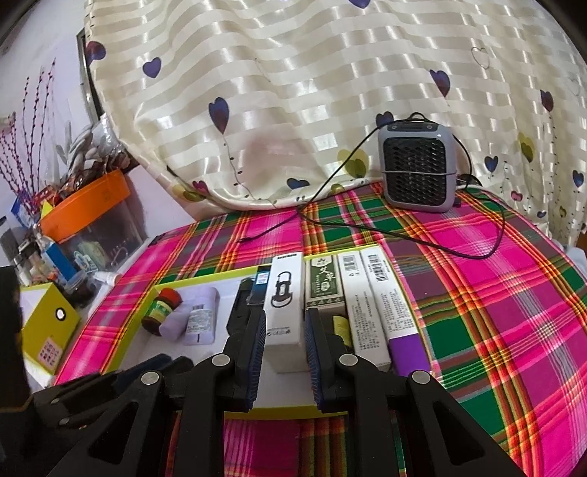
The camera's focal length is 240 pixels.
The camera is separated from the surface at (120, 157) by 0.437m.
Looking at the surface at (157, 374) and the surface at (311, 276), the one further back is the surface at (311, 276).
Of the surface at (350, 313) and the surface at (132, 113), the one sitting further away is the surface at (132, 113).
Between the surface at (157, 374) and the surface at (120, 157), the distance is 0.582m.
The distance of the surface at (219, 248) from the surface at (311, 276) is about 0.225m.
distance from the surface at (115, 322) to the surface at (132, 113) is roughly 0.409m
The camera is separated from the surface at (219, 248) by 0.384m.
